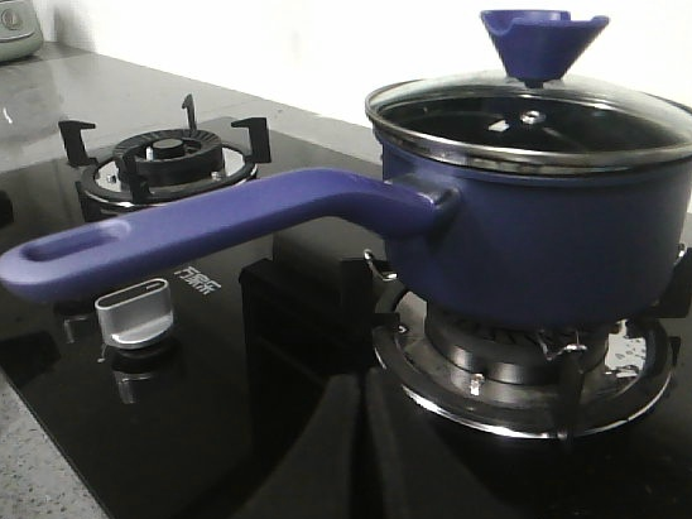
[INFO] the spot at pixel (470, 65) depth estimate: 67 centimetres
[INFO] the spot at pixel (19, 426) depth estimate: 35 centimetres
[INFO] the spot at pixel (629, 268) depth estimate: 28 centimetres
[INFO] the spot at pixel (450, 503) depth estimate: 7 centimetres
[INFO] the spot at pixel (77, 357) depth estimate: 40 centimetres
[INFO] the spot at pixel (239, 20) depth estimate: 93 centimetres
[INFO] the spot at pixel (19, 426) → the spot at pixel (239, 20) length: 74 centimetres
